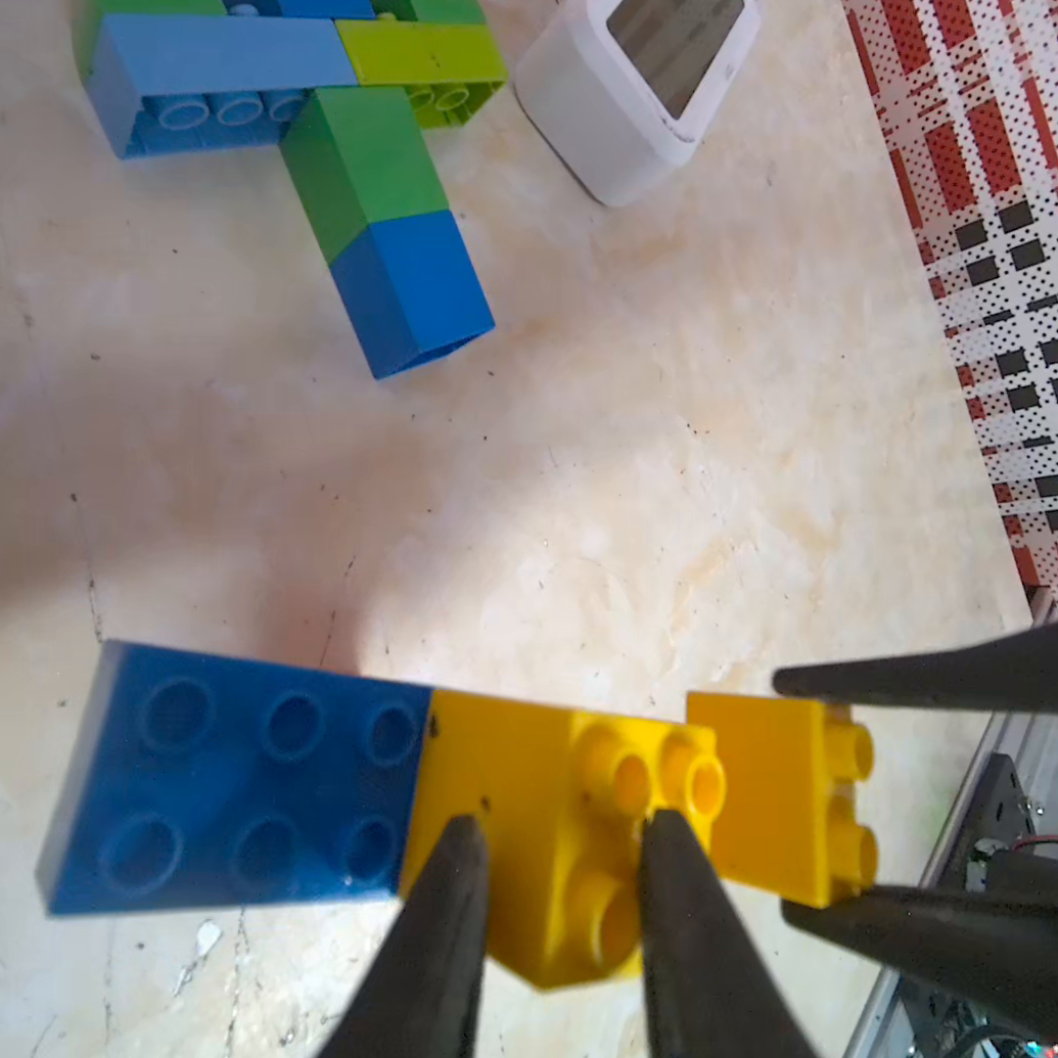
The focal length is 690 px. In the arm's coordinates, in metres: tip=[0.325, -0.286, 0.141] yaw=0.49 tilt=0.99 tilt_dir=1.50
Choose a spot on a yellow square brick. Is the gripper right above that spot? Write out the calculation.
Yellow square brick: at (546, 814)
Where the gripper would land: (559, 852)
Gap right in the image: about -0.005 m
Gap up in the image: about 0.005 m
Image right, in the arm's axes = (cos(yaw), sin(yaw)) = (cos(0.49), sin(0.49)) = (0.882, 0.471)
Image up, in the arm's axes = (-sin(yaw), cos(yaw)) = (-0.471, 0.882)
Move = gap right * image right + gap up * image up = -0.005 * (0.882, 0.471) + 0.005 * (-0.471, 0.882) = (-0.007, 0.002) m
Target = tip + move = (0.325, -0.286) + (-0.007, 0.002) = (0.318, -0.284) m
Length of the move = sqrt((-0.007)^2 + 0.002^2) = 0.007 m
Lined up (within 0.02 m)? 0.007 < 0.02, so yes
